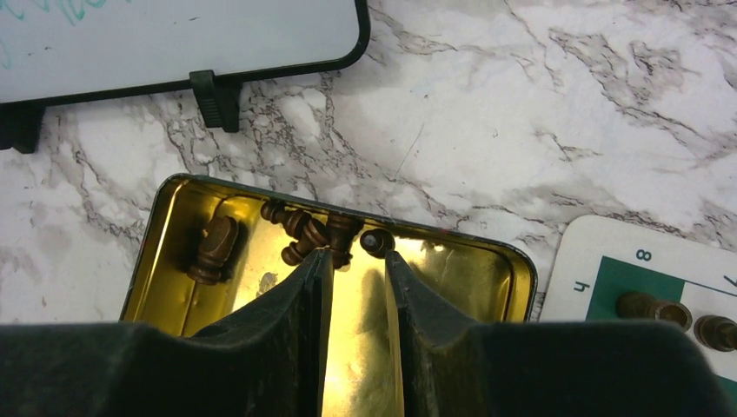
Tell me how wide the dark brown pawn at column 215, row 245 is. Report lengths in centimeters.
Maybe 1.7 centimeters.
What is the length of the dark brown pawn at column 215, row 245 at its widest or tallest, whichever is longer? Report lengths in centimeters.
It comes to about 3.8 centimeters.
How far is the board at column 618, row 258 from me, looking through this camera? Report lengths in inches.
Depth: 7.2 inches.
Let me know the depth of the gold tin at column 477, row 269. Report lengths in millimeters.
It's roughly 194 millimeters from the lens.
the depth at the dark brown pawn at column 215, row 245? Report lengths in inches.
8.0 inches from the camera.
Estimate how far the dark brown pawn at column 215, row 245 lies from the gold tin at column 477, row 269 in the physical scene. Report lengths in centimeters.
Close to 14.0 centimeters.
